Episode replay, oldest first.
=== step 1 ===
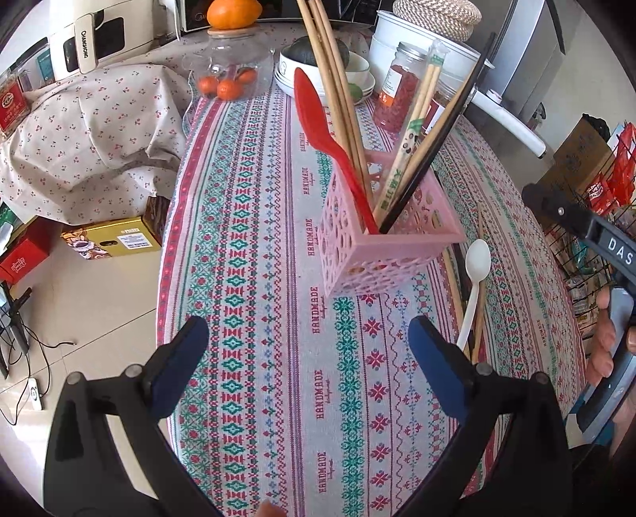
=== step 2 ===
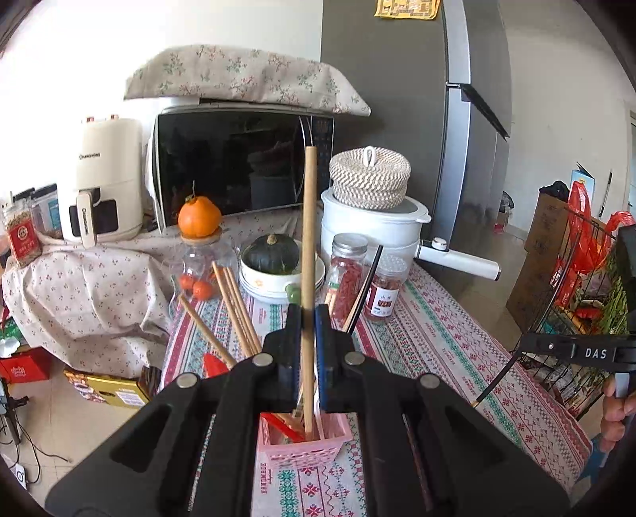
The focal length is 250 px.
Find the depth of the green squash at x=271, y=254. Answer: ~44.0 cm
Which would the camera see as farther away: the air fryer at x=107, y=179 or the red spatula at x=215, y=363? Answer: The air fryer
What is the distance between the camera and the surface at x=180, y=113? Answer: ~37.7 cm
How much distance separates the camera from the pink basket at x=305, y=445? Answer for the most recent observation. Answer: ~14.7 cm
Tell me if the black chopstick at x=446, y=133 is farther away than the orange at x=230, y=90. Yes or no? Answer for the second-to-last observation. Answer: No
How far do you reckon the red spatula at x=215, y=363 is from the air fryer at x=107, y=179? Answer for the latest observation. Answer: ~48.2 cm
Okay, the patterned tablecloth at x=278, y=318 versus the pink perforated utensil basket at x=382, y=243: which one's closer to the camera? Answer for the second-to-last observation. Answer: The pink perforated utensil basket
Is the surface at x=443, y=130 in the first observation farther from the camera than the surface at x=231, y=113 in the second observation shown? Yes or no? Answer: No
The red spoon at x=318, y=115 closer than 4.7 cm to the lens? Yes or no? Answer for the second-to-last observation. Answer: No
